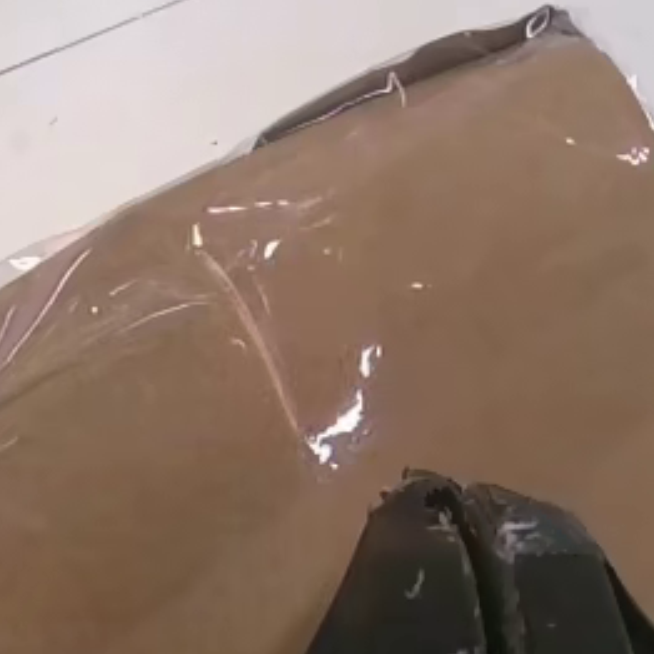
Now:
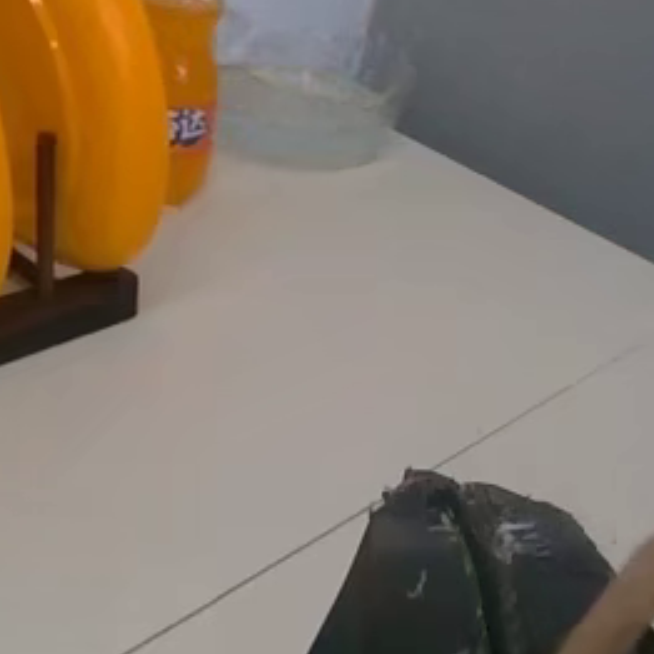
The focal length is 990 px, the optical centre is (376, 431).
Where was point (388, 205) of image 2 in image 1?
out of view
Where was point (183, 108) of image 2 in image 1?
out of view
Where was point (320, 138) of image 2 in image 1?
out of view
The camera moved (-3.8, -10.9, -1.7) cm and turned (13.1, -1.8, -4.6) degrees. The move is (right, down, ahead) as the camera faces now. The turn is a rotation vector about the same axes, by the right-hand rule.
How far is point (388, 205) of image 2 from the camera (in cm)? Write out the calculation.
Match in image 1: out of view, so can't triangulate
Depth by eye ≈ 62.8 cm
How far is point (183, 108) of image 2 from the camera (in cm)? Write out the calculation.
Match in image 1: out of view, so can't triangulate
Depth by eye ≈ 50.5 cm
